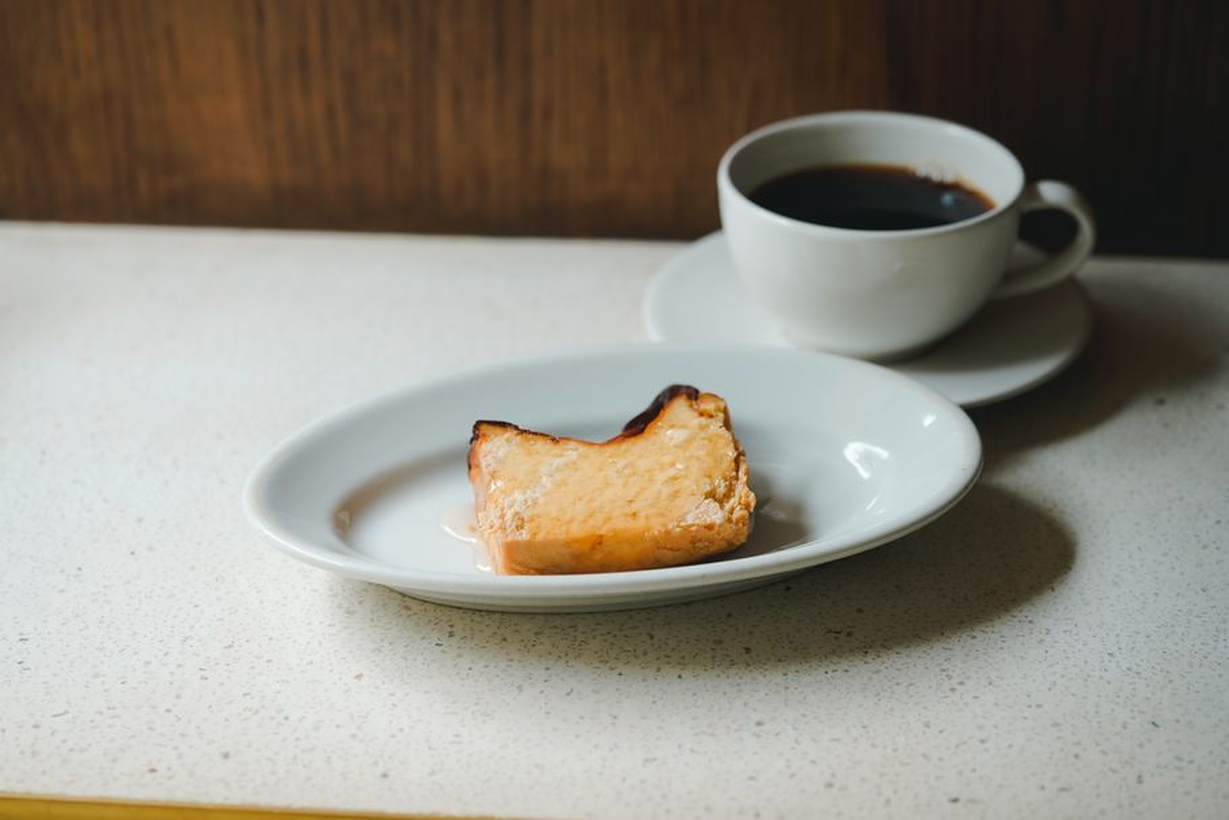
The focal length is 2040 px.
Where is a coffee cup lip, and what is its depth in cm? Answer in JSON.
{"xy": [869, 120], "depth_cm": 75.5}
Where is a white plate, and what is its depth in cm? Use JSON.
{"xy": [779, 410], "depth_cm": 68.7}
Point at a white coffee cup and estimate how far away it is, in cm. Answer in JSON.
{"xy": [885, 265], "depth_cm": 69.0}
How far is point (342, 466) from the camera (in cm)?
65.6
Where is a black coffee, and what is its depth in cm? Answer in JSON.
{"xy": [869, 197], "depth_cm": 74.1}
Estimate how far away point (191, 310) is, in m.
0.802
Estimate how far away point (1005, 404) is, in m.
0.728
